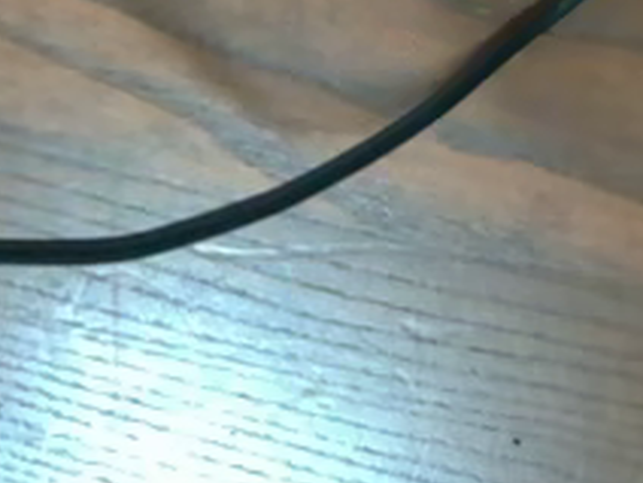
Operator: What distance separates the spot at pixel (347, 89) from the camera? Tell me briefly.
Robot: Depth: 20.1 cm.
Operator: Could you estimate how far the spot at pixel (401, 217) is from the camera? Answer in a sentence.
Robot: The camera is 20.3 cm from the spot at pixel (401, 217).
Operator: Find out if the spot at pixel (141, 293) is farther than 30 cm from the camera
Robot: No
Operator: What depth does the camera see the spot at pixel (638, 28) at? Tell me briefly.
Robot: 18.8 cm.
